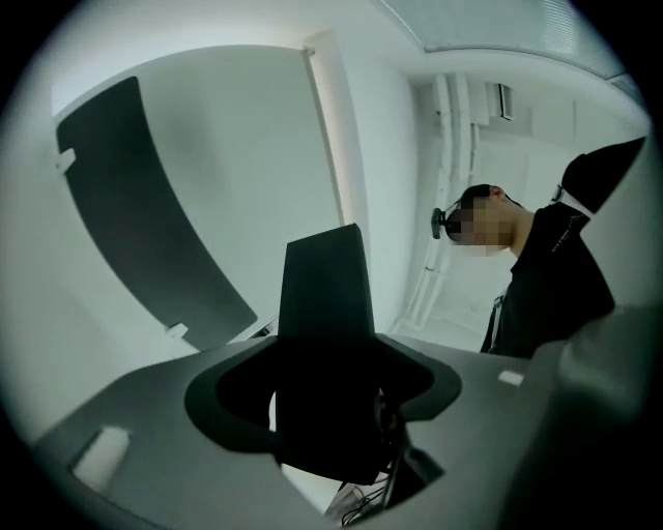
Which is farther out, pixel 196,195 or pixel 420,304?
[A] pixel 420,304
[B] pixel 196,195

[A] pixel 420,304

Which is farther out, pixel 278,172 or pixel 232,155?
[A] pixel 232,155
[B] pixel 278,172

[B] pixel 278,172

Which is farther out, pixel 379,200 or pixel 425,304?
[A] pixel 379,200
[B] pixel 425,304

[B] pixel 425,304

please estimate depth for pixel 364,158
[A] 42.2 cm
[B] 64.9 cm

[B] 64.9 cm

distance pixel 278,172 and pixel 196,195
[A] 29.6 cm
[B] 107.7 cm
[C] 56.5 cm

[A] 29.6 cm

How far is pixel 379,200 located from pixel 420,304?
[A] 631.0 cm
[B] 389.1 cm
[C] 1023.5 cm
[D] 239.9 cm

[D] 239.9 cm

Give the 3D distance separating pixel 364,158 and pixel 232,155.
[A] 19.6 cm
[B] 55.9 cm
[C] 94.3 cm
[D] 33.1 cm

[B] 55.9 cm

